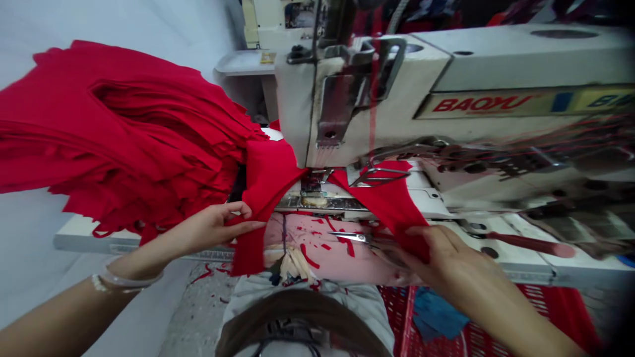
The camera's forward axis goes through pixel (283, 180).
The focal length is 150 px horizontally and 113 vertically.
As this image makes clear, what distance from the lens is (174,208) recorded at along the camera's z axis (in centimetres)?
31.2

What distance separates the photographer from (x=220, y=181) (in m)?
0.370

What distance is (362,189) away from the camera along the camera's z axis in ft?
0.777

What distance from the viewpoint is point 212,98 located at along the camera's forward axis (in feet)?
1.003

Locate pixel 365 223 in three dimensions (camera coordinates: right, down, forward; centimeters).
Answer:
(16.3, 11.5, 30.8)

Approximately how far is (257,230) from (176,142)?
241 mm

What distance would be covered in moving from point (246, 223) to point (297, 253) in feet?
0.431

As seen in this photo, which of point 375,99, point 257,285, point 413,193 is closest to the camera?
point 375,99

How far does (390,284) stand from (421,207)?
199mm

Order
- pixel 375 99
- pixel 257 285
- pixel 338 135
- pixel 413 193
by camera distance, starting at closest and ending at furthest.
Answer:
pixel 375 99 < pixel 338 135 < pixel 413 193 < pixel 257 285

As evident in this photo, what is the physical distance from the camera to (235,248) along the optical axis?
0.673 ft

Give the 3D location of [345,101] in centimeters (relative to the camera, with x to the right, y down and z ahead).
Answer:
(3.7, -6.3, 9.3)

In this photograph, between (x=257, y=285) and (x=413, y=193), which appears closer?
(x=413, y=193)

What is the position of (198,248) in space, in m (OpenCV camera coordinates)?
(-0.103, 0.110, 0.186)

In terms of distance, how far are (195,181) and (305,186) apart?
0.218 meters

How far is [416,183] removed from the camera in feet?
0.870

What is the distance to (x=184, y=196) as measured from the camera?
0.306m

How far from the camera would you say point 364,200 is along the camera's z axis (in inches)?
9.35

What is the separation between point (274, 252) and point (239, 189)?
22.4 cm

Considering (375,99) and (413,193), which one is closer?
(375,99)

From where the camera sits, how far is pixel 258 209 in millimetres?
244

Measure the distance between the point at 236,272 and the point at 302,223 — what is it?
6.20 inches
